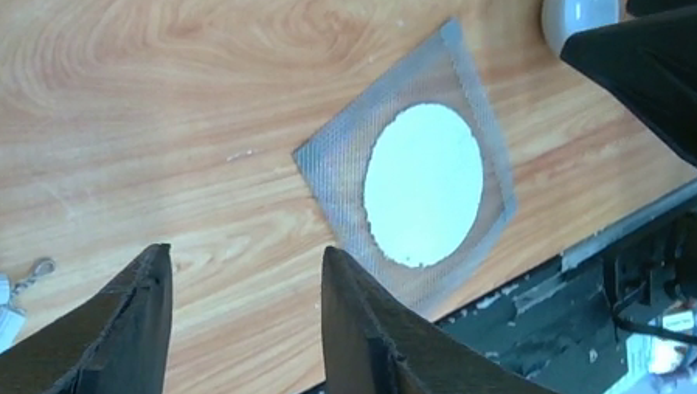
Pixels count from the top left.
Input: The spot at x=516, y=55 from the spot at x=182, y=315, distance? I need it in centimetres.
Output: Around 24.4 centimetres.
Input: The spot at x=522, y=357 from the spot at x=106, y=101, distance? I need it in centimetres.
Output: Around 31.0 centimetres.
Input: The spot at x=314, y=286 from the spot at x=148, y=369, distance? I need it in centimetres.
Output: Around 20.7 centimetres.
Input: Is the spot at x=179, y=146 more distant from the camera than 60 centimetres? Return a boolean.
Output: False
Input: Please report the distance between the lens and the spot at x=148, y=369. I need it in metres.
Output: Around 0.109 metres.
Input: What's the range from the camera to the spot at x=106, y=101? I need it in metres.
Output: Around 0.233 metres.
